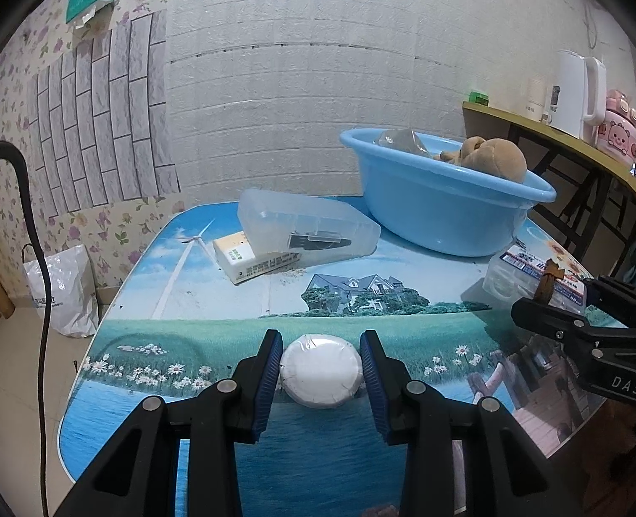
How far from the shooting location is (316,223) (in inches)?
7.54

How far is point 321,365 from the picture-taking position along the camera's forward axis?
108 mm

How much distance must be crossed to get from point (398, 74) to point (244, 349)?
2.540ft

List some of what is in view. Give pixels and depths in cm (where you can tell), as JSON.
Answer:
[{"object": "white bag", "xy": [62, 292]}, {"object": "clear plastic case", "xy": [306, 229]}, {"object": "white kettle", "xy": [579, 91]}, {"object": "side shelf", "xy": [570, 141]}, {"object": "round white wrapped puck", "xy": [320, 375], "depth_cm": 10.6}]

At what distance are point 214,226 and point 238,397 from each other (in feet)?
0.808

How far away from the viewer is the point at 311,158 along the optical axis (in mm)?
703

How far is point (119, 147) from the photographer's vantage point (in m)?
0.553

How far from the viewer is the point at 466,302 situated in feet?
0.596

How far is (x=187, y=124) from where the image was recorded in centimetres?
57.6

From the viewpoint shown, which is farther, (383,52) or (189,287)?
(383,52)

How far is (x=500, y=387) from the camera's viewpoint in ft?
0.382

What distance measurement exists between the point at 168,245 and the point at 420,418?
0.280m

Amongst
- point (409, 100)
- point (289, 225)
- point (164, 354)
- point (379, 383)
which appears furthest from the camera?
point (409, 100)

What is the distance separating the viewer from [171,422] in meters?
0.059

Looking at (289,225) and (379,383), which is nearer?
(379,383)

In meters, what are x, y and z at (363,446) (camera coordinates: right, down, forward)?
(0.022, 0.090, 0.099)

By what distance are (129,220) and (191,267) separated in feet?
2.373

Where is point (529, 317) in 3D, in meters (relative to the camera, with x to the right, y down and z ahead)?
(0.127, 0.034, 0.114)
